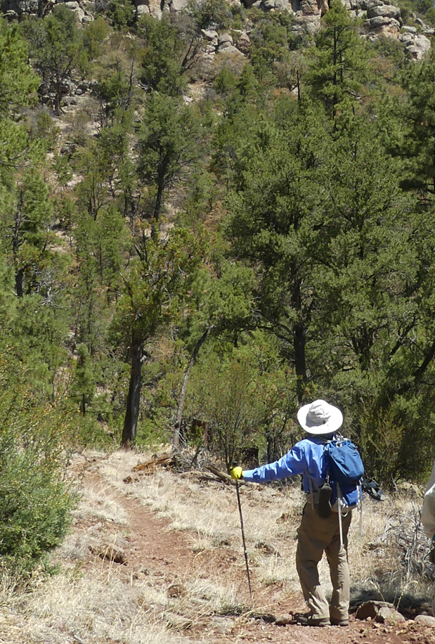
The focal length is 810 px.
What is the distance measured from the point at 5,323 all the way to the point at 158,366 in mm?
13155

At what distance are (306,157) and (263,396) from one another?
640 cm

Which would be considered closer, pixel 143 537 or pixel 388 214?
pixel 143 537

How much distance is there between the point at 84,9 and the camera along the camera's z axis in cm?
7456

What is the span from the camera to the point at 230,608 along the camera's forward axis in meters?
7.72

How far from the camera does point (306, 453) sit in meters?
7.03

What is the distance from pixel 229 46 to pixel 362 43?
42.1 m

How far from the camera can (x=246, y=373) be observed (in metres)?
21.9

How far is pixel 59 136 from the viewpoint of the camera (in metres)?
54.0

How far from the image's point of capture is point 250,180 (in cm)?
1975

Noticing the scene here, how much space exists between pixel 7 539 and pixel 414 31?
7494 cm

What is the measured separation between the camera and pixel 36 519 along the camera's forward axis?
708cm

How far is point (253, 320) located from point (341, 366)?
2637mm

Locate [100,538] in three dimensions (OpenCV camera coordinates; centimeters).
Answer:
(-138, 258, 1026)

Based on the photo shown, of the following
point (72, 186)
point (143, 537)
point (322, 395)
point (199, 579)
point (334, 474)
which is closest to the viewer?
point (334, 474)

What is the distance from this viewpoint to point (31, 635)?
17.8 ft

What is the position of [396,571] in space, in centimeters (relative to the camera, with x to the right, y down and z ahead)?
(213, 293, 969)

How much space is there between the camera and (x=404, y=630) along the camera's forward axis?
7221 millimetres

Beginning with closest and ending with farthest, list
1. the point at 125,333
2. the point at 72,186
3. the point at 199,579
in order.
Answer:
the point at 199,579, the point at 125,333, the point at 72,186

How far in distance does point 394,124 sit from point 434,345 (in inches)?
275

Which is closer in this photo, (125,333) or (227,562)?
(227,562)

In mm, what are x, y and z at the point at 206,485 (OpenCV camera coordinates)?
(-203, 3522, 18197)

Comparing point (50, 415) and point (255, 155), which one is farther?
point (255, 155)
